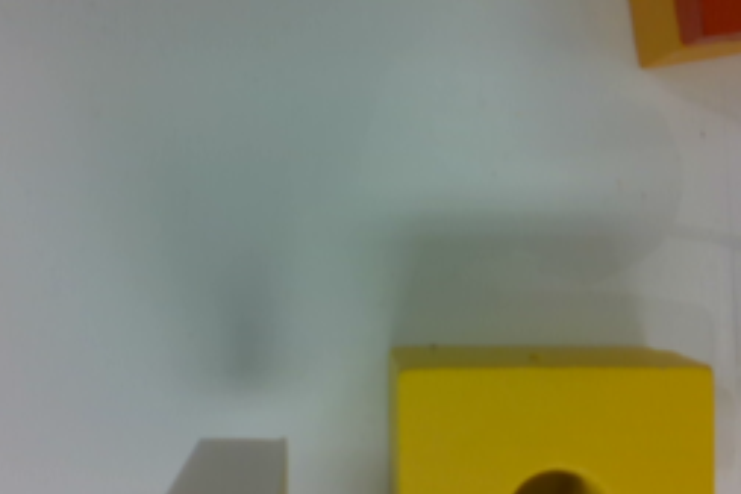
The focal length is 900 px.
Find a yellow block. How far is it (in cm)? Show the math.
Pixel: (542, 463)
Endpoints: (395, 464), (713, 464)
Size in the image = 713 - 395 = 318 px
True size ≈ 5.0 cm
Depth = focal length × true size / size in the image = 900 × 5.0 / 318 = 14.2 cm
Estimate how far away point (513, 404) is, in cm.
14.3
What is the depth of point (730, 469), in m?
0.172
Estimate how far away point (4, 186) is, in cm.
17.0
